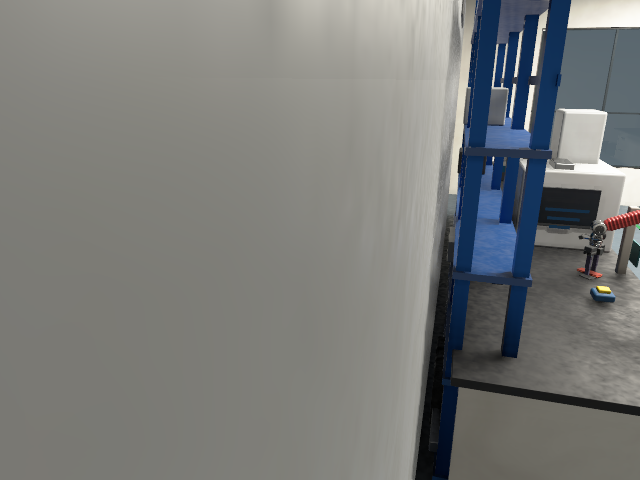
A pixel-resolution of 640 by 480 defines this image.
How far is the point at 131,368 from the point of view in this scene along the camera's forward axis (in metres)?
0.088

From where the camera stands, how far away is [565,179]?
10.630 ft

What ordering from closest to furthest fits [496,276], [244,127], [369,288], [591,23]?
[244,127] → [369,288] → [496,276] → [591,23]

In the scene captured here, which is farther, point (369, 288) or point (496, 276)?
point (496, 276)

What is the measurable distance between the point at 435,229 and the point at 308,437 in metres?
1.759

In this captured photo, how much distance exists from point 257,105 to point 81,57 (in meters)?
0.065

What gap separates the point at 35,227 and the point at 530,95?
8.903 meters

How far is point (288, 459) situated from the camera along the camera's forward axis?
19.3 centimetres

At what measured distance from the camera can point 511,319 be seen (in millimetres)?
2005

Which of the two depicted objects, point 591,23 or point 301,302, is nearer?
point 301,302

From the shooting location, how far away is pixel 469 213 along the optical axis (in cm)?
192.4

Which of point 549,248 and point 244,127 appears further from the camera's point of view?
point 549,248

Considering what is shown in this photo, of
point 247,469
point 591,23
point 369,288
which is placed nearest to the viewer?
point 247,469

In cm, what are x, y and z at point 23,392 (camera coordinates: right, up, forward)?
(-3.9, -2.0, 6.6)

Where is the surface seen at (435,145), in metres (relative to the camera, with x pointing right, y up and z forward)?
(0.287, 0.235, 1.222)

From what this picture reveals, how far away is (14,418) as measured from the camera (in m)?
0.065

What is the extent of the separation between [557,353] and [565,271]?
1.064 metres

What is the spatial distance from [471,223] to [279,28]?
1891 mm

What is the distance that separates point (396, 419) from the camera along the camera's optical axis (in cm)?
76.9

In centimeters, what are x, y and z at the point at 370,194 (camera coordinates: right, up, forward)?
(3.4, 3.0, 32.7)

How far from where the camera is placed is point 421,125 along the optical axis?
71.0cm

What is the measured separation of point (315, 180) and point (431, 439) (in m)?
2.436

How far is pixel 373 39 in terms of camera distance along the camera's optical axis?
0.286 meters
